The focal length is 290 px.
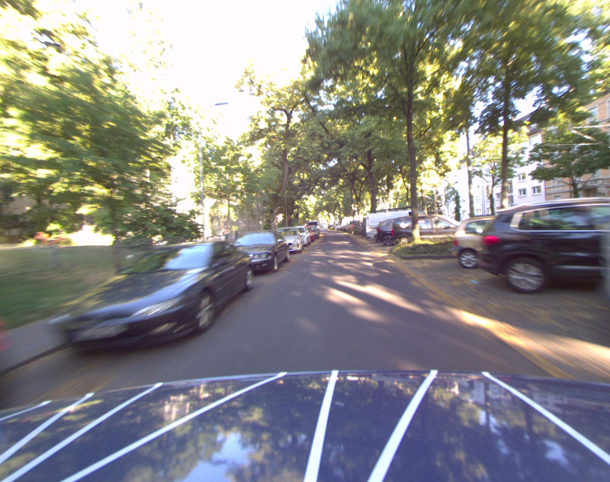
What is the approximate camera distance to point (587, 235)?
4.46 meters

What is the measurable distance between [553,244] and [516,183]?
2213 inches

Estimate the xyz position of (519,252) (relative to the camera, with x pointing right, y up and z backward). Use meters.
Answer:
(3.93, -0.21, -4.99)

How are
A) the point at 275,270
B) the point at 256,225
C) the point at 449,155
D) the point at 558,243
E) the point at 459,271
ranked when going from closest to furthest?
the point at 558,243, the point at 459,271, the point at 275,270, the point at 449,155, the point at 256,225

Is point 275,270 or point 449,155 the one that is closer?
point 275,270

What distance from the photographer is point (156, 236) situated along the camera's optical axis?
15720 millimetres

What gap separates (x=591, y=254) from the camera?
171 inches

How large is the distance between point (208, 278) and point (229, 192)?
1126 centimetres

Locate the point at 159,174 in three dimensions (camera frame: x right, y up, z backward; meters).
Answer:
(-4.61, 2.17, -9.87)

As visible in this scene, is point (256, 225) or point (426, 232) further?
point (256, 225)

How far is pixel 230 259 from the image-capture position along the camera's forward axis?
6753 millimetres

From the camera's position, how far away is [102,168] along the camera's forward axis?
8938 millimetres

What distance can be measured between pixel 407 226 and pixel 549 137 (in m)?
20.1

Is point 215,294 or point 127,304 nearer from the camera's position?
point 127,304

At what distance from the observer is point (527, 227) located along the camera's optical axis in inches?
201

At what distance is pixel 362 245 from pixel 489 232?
14.2 m

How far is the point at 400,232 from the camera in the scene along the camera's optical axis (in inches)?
556

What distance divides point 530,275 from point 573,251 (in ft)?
2.53

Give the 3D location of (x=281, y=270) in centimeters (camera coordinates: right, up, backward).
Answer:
(-80, -106, -1110)

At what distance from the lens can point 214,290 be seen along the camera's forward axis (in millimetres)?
5112

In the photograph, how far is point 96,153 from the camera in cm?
890

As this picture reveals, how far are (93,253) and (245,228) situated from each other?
16765mm

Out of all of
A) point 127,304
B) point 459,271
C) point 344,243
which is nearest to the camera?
point 127,304
